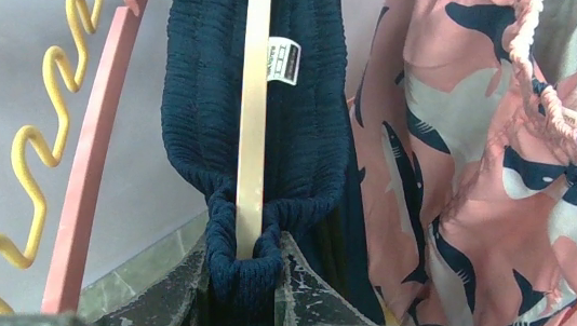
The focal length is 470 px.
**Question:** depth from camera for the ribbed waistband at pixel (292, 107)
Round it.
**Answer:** around 6 inches

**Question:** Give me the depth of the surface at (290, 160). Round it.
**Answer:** around 6 inches

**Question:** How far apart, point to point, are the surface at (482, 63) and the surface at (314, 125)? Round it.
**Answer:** around 5 inches

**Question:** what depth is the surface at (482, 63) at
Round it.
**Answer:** around 9 inches

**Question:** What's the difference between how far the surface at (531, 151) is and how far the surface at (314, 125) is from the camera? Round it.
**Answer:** around 1 inch

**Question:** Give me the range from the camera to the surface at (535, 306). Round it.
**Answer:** around 8 inches

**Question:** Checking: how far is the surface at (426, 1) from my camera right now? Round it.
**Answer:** around 10 inches

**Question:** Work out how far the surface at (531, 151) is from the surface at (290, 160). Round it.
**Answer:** around 4 inches

